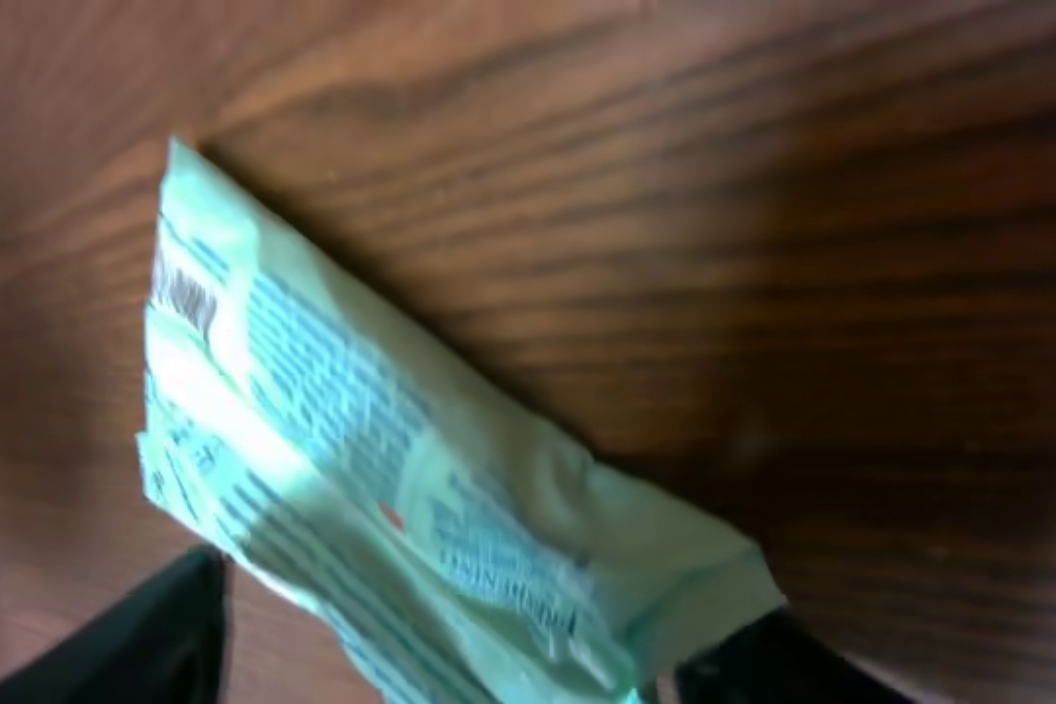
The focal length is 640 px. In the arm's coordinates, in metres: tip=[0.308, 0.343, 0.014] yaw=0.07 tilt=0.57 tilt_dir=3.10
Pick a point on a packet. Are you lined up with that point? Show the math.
Packet: pixel (411, 470)
Spot straight below the gripper: (468, 574)
Error right in the picture ≈ -0.012 m
Error up in the picture ≈ 0.014 m
Picture right, in the arm's axes = (cos(yaw), sin(yaw)) = (cos(0.07), sin(0.07)) = (0.998, 0.070)
Picture up, in the arm's axes = (-sin(yaw), cos(yaw)) = (-0.070, 0.998)
Move = error right * picture right + error up * picture up = -0.012 * (0.998, 0.070) + 0.014 * (-0.070, 0.998) = (-0.013, 0.013) m
Goal = tip + move = (0.308, 0.343) + (-0.013, 0.013) = (0.295, 0.356) m
Length of the move = sqrt((-0.013)^2 + 0.013^2) = 0.018 m
Lined up (within 0.02 m)? 0.018 < 0.02, so yes
